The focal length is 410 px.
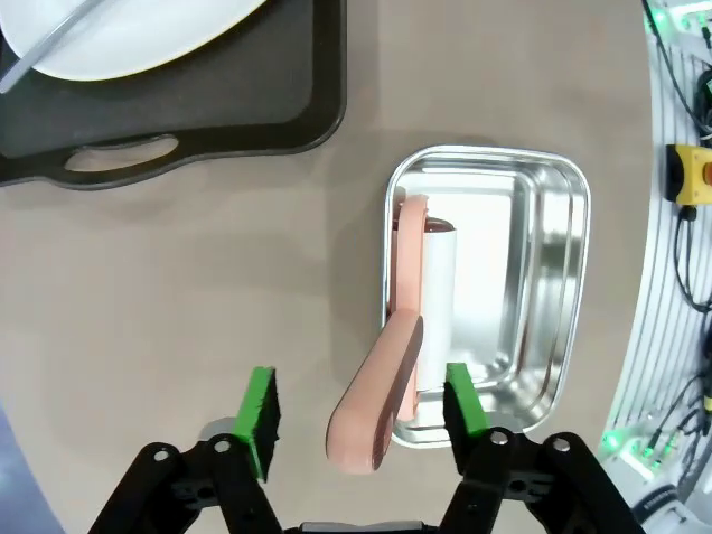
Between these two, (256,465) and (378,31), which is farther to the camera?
(378,31)

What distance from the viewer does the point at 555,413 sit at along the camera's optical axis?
0.320 metres

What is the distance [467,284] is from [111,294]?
0.830 ft

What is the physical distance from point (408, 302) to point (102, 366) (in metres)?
0.236

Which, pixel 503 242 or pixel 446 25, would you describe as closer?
pixel 446 25

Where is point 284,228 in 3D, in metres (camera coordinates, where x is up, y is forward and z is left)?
(0.024, 0.256, 0.045)

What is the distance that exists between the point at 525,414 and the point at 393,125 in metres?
0.216

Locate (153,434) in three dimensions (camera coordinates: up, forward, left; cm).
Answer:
(-13.6, 28.2, 16.4)

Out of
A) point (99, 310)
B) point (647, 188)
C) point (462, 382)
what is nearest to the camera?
point (462, 382)

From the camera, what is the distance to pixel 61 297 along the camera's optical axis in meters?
0.248

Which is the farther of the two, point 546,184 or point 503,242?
point 503,242

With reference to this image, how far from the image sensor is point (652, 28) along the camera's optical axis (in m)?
0.375

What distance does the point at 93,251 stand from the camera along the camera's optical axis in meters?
0.244

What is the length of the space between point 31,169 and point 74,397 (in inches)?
7.31

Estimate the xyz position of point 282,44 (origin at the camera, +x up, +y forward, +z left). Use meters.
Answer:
(0.138, 0.224, 0.045)

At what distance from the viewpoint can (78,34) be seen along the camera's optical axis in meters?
0.187

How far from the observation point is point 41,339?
0.253 m

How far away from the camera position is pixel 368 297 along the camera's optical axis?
273 mm

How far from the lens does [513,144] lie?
25.8 cm

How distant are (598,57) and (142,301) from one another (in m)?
0.385

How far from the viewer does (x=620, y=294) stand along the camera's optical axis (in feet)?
0.983

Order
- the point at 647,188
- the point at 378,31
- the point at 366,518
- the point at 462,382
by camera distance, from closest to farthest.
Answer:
the point at 462,382
the point at 378,31
the point at 647,188
the point at 366,518

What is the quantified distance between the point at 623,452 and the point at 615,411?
8.2 cm
